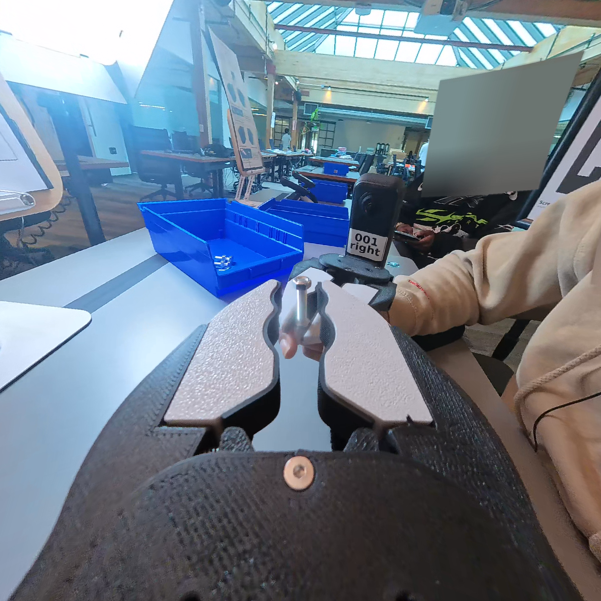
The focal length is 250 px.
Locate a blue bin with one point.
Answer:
[182,227]

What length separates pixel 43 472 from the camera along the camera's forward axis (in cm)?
19.7

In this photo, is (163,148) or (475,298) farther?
(163,148)

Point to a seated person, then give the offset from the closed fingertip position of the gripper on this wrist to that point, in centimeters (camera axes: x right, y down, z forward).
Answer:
(449, 224), offset (60.8, -30.2, 88.8)

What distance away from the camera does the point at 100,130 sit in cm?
443.9

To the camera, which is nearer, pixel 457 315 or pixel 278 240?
pixel 457 315

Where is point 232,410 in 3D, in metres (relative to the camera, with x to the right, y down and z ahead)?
(-0.018, 0.028, 0.065)

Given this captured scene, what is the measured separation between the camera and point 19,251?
1687 millimetres

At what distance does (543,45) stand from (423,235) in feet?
23.69

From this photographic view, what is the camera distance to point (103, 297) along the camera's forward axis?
1.329 feet

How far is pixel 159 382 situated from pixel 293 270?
16.0 centimetres

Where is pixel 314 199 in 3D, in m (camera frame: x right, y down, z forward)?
(0.076, -0.553, 1.377)

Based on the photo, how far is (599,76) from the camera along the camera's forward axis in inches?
19.47

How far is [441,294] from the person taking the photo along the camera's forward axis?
36.1 centimetres

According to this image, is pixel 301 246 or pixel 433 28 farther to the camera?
pixel 433 28

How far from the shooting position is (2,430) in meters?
0.22

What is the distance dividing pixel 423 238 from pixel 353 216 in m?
0.83

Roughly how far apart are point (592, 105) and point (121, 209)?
4.13 metres

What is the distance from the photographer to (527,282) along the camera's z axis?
0.34 meters
